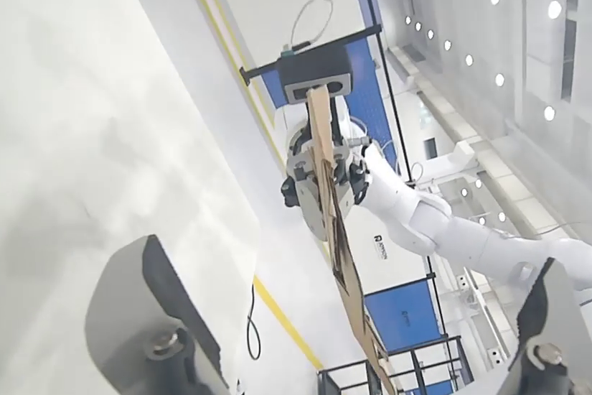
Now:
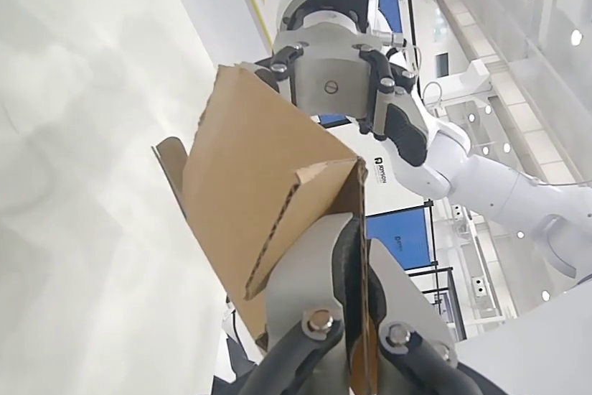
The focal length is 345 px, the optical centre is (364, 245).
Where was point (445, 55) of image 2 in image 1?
[432, 140]
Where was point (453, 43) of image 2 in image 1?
[438, 129]
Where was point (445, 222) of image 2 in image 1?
[451, 294]
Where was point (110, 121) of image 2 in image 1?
[154, 212]
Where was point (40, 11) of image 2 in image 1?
[107, 136]
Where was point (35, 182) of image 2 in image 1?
[102, 257]
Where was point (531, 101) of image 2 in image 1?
[518, 172]
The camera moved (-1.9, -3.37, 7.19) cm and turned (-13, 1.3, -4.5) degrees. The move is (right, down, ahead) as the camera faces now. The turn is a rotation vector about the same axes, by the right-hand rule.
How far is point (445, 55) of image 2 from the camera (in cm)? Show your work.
Match in image 1: (432, 140)
Lens distortion: small
With the camera's turn undone = (432, 140) rotated by (13, -1.3, 4.5) degrees = (442, 53)
Parallax in x = 442 - 445 = -3 px, too small to triangulate
Depth by eye ≈ 594.8 cm
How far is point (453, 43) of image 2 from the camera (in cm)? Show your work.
Match in image 1: (438, 129)
Lens distortion: small
With the camera's turn undone = (438, 129) rotated by (13, -1.3, 4.5) degrees = (451, 41)
Parallax in x = 451 - 453 = -2 px, too small to triangulate
Depth by eye ≈ 591.8 cm
